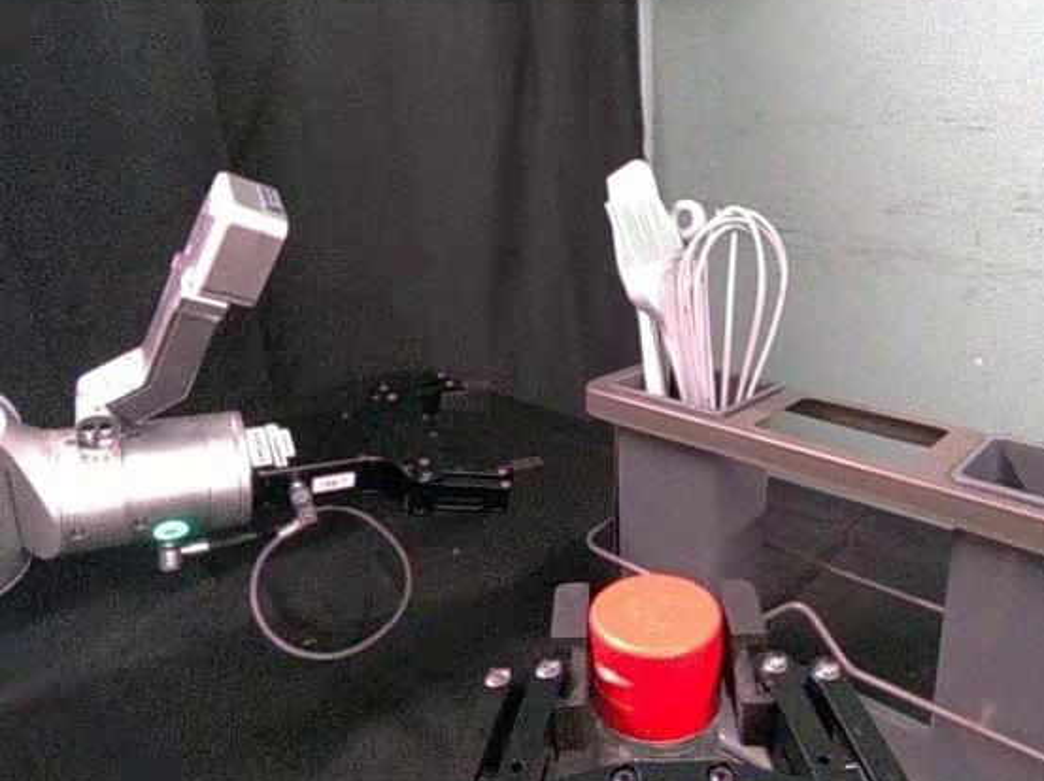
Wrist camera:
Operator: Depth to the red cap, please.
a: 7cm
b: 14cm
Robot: b: 14cm
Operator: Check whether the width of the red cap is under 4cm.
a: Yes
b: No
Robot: a: Yes
